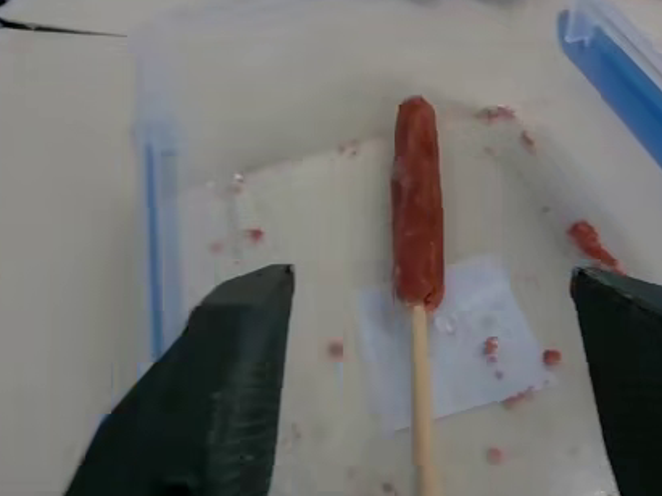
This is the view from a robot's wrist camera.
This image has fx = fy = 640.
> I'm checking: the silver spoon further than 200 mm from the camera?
I can't tell, because I don't see any silver spoon.
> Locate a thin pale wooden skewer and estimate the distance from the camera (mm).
(422, 459), 159 mm
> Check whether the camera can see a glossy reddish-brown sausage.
yes
